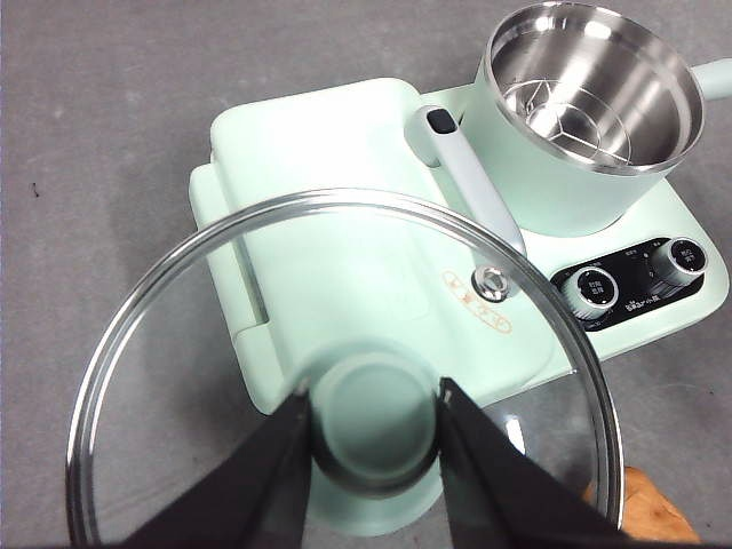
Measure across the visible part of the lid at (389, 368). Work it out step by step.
Real span ≈ 15.3 cm
Endpoints: (88, 368), (598, 368)
Span in the image = 598 − 88 = 510 px
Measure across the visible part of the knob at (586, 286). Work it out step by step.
Real span ≈ 3.3 cm
Endpoints: (577, 271), (604, 312)
Span in the image = √((604 − 577)² + (312 − 271)²) = 49 px
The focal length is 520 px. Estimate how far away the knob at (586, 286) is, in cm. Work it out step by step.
Distance from the camera = focal length × real span ÷ span in the image = 520 × 3.3 ÷ 49 = 35.0 cm
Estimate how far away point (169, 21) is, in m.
0.532
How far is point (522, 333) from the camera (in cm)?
32.4
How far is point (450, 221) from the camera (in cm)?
17.5
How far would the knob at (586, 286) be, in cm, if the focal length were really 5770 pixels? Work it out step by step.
Distance from the camera = focal length × real span ÷ span in the image = 5770 × 3.3 ÷ 49 = 388.6 cm
